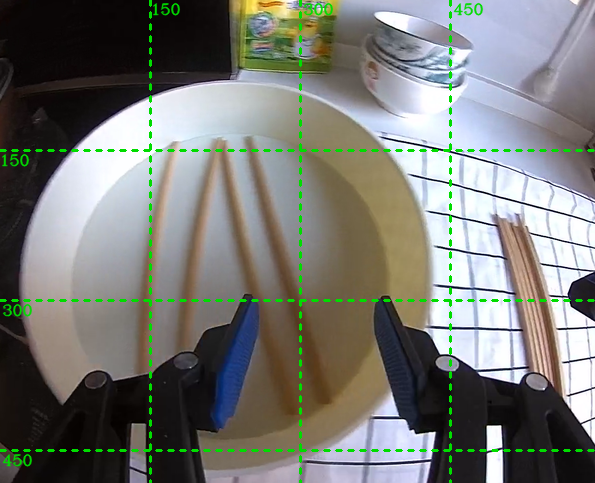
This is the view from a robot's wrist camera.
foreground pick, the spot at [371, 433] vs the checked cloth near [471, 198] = The spot at [371, 433]
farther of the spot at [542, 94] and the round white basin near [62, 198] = The spot at [542, 94]
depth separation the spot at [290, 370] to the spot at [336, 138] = 56 mm
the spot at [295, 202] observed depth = 261 mm
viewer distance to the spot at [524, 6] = 252 mm
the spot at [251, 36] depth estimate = 352 mm
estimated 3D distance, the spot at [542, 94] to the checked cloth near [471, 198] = 284 mm
